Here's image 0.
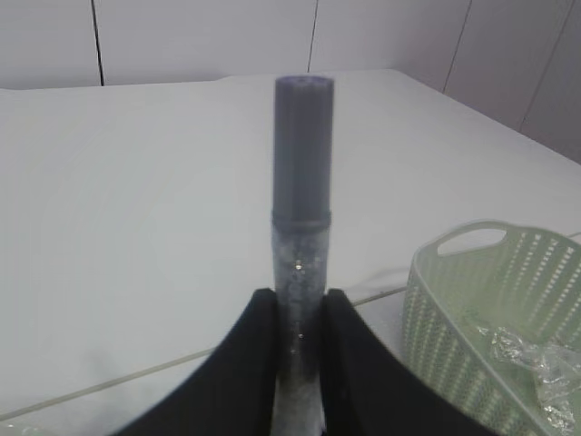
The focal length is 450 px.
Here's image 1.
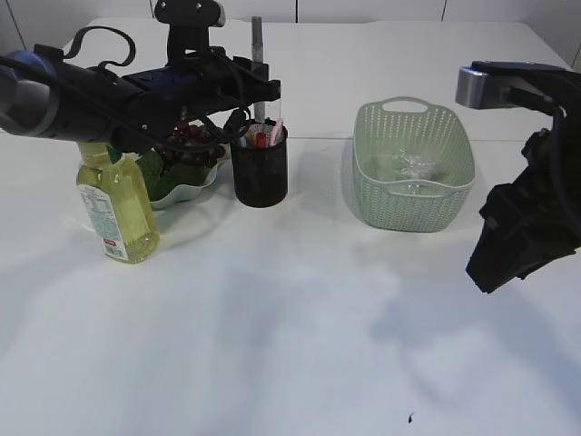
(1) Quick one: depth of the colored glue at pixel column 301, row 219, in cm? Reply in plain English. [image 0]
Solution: Its depth is about 9.9 centimetres.
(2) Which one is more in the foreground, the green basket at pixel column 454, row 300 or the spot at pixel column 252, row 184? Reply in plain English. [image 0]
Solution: The green basket at pixel column 454, row 300 sits closer.
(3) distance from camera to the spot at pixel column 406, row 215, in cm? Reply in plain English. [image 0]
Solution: That's 52.0 centimetres.
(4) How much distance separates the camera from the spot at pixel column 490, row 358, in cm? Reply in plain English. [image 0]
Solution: Roughly 32.6 centimetres from the viewpoint.
